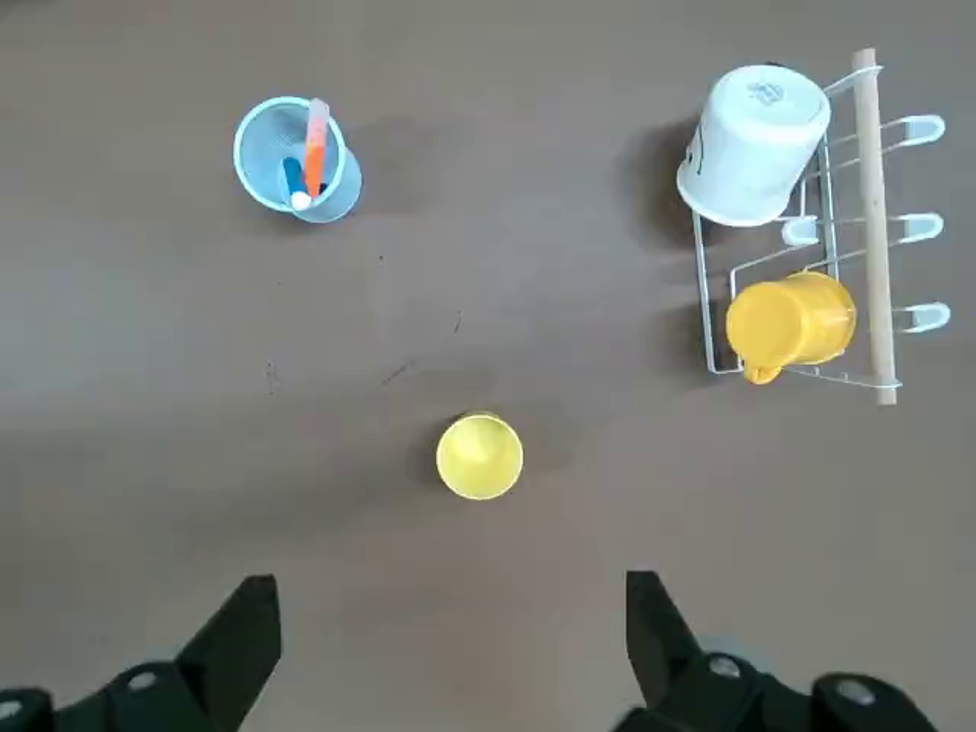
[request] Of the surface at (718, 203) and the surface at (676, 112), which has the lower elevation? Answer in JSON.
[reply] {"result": "surface at (676, 112)"}
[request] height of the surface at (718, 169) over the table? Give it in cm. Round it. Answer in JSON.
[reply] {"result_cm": 12}
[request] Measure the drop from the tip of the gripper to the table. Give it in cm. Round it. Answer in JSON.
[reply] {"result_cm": 44}
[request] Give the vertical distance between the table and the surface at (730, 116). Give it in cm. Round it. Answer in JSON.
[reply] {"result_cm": 15}
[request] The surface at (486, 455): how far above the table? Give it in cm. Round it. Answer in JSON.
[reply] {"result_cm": 3}
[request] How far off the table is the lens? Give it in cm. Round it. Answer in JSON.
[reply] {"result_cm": 58}
